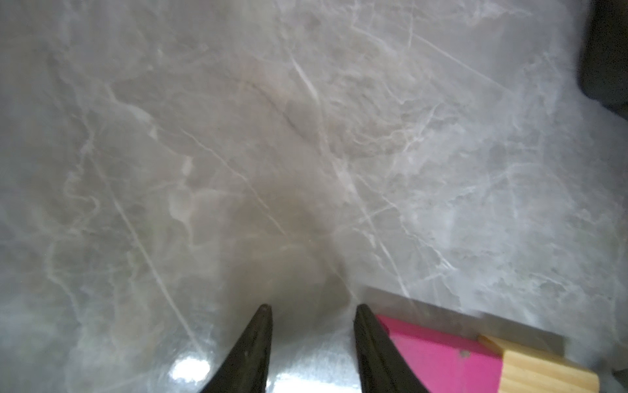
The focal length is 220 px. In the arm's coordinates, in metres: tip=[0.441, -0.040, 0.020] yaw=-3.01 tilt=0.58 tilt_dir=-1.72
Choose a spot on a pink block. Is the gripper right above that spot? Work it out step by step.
Pink block: at (454, 366)
Going straight down, the gripper lands at: (310, 312)
Error right in the picture ≈ 0.063 m
Error up in the picture ≈ -0.021 m
Picture right, in the arm's axes = (cos(yaw), sin(yaw)) = (cos(-3.01), sin(-3.01)) = (-0.991, -0.131)
Picture up, in the arm's axes = (-sin(yaw), cos(yaw)) = (0.131, -0.991)
Move = error right × picture right + error up × picture up = 0.063 × (-0.991, -0.131) + (-0.021) × (0.131, -0.991) = (-0.065, 0.013) m
New position = tip + move = (0.441, -0.040) + (-0.065, 0.013) = (0.376, -0.027) m
Distance to move = √((-0.065)² + 0.013²) = 0.066 m
Lined up (within 0.02 m)? 0.066 ≥ 0.02, so no
